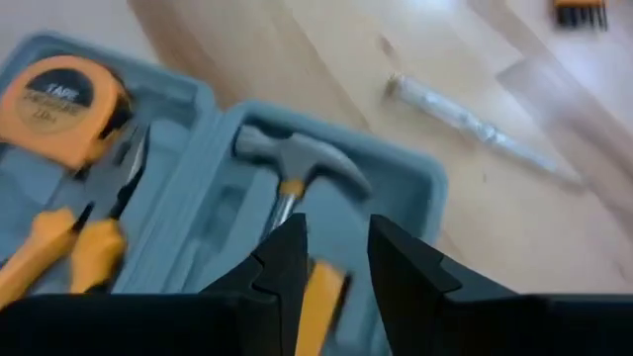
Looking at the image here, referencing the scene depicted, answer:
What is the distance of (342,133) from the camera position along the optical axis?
0.561ft

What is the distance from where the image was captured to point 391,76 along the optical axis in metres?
0.21

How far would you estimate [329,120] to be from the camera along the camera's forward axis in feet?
0.65

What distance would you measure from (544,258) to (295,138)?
153 mm

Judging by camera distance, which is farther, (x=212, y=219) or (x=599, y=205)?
(x=599, y=205)

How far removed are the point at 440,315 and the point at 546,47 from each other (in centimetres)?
23.8

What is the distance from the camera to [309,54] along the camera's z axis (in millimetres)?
212

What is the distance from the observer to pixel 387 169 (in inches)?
6.78

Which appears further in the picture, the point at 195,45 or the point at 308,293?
the point at 195,45

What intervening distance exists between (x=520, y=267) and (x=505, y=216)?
29mm

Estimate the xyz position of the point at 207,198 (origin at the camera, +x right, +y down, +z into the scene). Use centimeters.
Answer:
(-5.5, 1.0, 16.2)

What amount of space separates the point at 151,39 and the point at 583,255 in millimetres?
294

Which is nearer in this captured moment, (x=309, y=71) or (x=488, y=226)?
(x=488, y=226)

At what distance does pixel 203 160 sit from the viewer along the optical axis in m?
0.17

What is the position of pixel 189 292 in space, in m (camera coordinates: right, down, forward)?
(-0.060, 0.054, 0.151)

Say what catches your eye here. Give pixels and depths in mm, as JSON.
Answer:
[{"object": "hammer", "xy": [293, 165], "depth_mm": 169}]

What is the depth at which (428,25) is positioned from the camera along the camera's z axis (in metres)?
0.22

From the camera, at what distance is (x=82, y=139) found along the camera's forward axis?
164 millimetres
